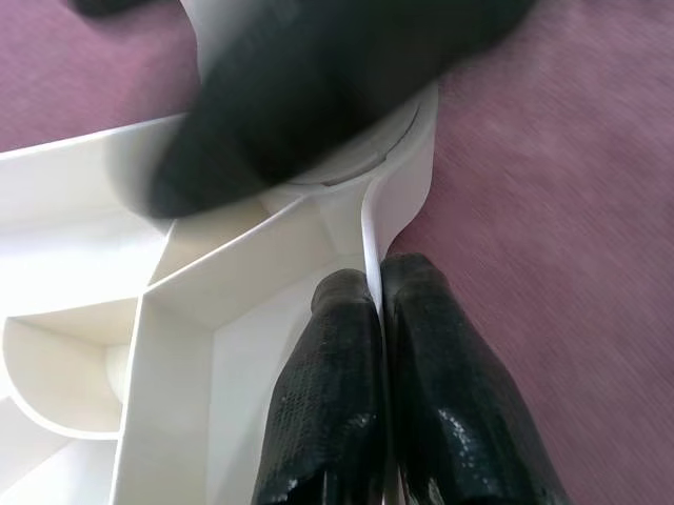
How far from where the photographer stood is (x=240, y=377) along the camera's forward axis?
0.13 meters

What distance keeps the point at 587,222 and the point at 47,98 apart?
261 millimetres

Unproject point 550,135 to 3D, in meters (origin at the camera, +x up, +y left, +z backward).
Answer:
(0.041, -0.075, -0.152)

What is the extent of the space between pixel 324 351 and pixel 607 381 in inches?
3.70

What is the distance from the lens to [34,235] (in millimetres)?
190

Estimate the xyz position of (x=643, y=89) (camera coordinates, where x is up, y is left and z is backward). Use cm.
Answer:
(5.7, -10.7, -15.2)

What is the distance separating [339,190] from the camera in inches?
4.60

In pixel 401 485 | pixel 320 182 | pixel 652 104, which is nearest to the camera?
pixel 401 485

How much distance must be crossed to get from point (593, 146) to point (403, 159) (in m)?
0.08

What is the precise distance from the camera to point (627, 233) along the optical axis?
0.13m

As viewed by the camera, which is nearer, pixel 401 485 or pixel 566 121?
pixel 401 485

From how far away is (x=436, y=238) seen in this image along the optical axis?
0.474 ft

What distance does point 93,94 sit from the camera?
217 millimetres

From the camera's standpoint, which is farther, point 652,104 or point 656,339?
point 652,104

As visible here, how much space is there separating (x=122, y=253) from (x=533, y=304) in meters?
0.15

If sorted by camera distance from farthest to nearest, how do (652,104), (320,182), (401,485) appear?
(652,104) → (320,182) → (401,485)

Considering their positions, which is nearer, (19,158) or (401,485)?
(401,485)

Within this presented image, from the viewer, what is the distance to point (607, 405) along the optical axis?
11.3 cm

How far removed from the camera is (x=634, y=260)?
12.8 cm

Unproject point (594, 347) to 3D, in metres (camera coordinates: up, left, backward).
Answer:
(-0.027, -0.071, -0.120)

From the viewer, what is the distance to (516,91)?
0.536 ft

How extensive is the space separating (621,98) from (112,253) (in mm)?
204
